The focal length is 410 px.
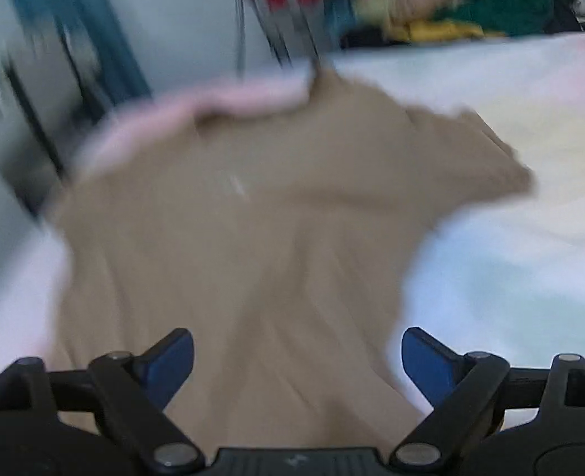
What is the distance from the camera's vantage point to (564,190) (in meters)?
0.321

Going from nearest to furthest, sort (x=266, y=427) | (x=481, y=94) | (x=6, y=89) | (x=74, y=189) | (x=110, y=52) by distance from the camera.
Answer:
(x=266, y=427), (x=481, y=94), (x=74, y=189), (x=6, y=89), (x=110, y=52)

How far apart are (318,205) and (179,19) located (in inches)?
67.51

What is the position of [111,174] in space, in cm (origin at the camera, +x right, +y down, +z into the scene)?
(-27.2, -9.5, 57.6)

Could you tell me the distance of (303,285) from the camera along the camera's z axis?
0.341m

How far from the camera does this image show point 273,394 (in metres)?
0.286

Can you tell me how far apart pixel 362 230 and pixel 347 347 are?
111 mm

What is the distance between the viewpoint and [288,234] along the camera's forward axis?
385 millimetres

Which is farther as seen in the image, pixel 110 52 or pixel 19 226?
pixel 110 52

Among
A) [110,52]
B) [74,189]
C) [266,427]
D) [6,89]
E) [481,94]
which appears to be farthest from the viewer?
[110,52]

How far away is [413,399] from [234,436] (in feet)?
0.423

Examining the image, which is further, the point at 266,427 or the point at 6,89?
the point at 6,89

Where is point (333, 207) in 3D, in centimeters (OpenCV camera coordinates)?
(3.8, -2.9, 38.6)

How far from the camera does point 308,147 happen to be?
0.452m

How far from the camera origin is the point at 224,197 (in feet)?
1.506

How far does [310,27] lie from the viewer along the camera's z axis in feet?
4.351

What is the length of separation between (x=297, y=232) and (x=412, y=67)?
31.6 cm

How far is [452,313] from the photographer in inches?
11.54

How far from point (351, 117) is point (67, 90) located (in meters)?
1.423

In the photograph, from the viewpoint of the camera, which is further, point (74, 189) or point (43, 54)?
point (43, 54)

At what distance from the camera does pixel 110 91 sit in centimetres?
188.8

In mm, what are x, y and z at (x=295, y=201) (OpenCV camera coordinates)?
(3, -37, 411)

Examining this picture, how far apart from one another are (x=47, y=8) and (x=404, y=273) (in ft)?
6.909
